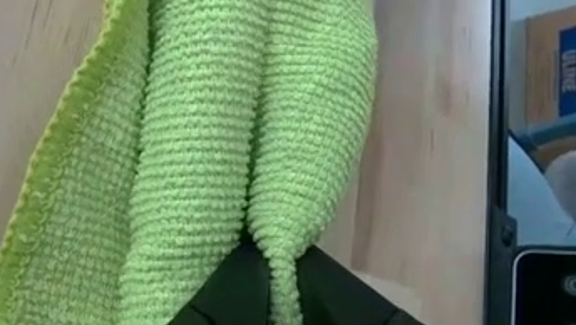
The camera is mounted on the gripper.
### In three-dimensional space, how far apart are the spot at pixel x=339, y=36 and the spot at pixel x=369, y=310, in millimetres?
66 mm

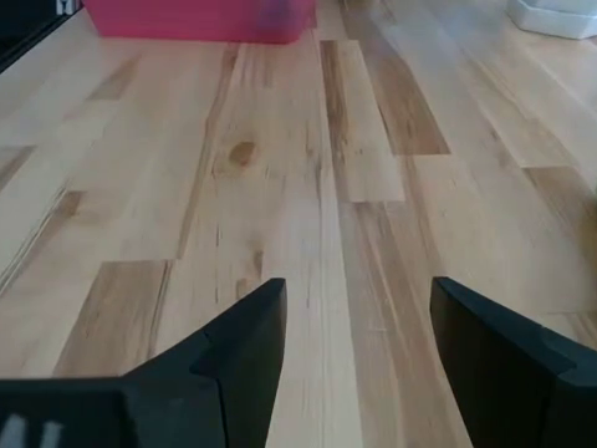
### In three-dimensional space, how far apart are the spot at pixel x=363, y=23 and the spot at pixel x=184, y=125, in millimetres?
285 mm

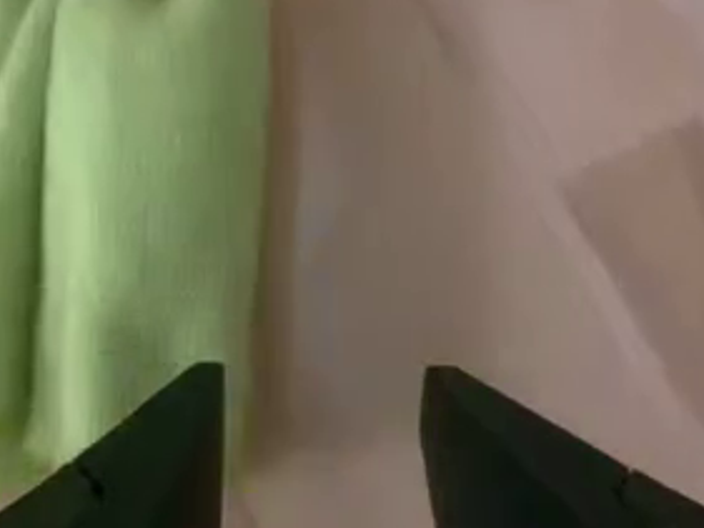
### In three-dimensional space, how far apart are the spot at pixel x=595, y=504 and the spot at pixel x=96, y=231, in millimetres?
113 mm

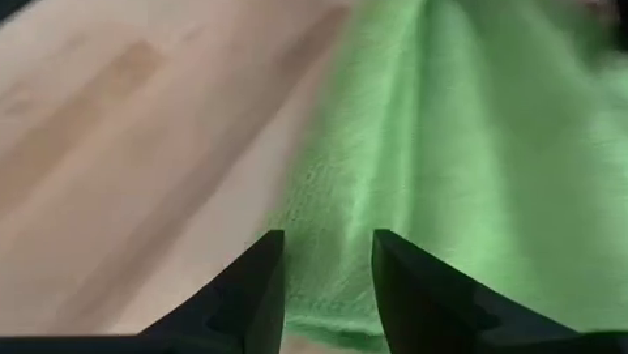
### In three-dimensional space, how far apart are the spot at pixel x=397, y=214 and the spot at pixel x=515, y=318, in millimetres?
77 mm

